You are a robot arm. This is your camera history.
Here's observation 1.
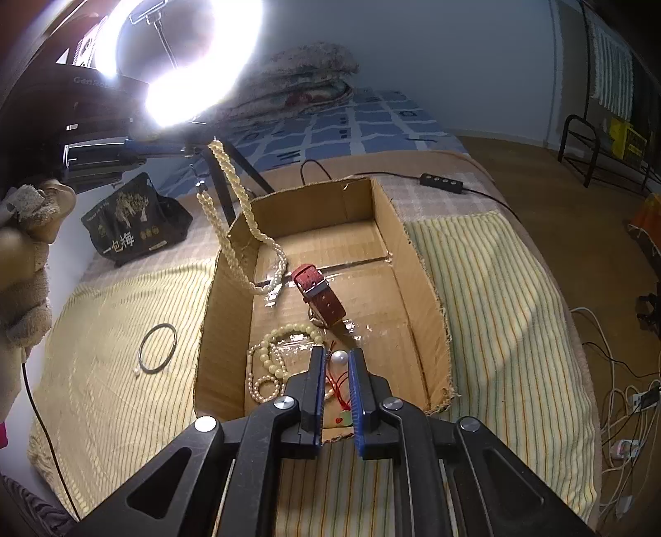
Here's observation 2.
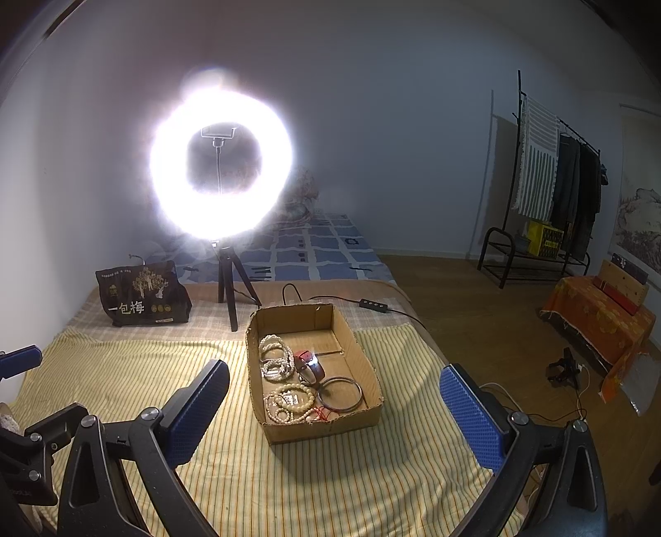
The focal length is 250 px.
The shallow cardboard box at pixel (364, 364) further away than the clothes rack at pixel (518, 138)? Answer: No.
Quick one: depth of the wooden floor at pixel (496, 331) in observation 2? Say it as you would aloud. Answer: Forty-four inches.
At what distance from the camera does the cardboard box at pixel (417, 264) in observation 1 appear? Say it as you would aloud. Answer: Eight inches.
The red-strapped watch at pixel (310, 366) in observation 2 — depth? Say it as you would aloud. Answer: Fifteen inches.
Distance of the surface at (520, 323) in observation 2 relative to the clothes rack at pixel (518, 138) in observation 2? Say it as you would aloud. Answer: Fifty inches.
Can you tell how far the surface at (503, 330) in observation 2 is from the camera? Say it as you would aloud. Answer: Forty-five inches.
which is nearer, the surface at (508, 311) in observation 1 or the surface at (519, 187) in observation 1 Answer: The surface at (508, 311) in observation 1.
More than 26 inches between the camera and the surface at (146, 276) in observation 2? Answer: No.
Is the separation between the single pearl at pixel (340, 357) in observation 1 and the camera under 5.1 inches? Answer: No.
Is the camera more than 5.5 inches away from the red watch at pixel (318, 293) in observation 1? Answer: Yes.
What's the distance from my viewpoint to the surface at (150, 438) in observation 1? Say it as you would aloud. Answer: Seven inches.
